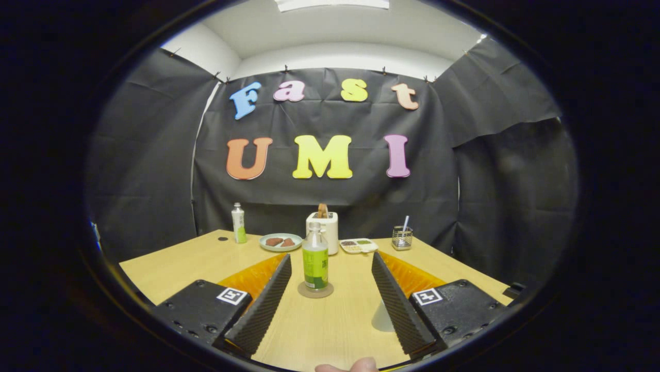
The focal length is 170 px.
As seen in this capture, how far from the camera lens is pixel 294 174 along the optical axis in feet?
3.01

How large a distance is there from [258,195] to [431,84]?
1650 mm

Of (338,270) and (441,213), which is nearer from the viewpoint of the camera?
(338,270)

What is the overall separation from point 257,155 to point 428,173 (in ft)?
3.51

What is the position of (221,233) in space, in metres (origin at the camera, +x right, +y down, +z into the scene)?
(-0.641, 0.284, 0.748)

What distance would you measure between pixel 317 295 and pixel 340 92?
4.055 ft

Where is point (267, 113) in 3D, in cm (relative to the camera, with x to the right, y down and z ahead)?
(-44.3, -56.9, 92.1)

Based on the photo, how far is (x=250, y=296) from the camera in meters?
0.07

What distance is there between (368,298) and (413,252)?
0.37 meters

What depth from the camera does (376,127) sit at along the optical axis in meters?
0.95

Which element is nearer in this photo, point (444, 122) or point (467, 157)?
point (467, 157)

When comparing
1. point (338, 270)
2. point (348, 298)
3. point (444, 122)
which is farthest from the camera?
point (444, 122)

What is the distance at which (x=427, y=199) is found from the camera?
3.027 ft

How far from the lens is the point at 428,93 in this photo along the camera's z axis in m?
0.95

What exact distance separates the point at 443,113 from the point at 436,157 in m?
0.45

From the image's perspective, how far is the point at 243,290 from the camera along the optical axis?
0.07 m

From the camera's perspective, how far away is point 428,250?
577mm

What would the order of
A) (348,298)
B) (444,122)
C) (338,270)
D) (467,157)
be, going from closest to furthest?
(348,298), (338,270), (467,157), (444,122)

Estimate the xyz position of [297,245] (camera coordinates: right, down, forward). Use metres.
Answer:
(-0.157, 0.270, 0.658)

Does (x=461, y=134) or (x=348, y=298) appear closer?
(x=348, y=298)

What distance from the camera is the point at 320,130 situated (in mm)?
944

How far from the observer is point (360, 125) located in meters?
0.96

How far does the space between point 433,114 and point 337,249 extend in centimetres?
120.8
